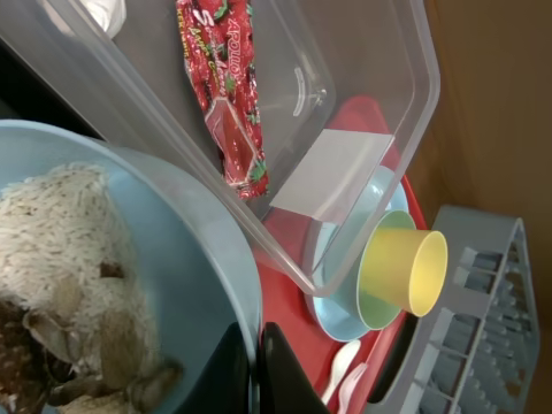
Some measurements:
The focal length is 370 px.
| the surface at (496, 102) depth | 55.0 cm. |
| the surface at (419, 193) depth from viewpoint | 51.6 cm. |
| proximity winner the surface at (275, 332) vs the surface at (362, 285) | The surface at (275, 332). |
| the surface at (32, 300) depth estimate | 12.1 cm. |
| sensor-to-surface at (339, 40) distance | 28.6 cm. |
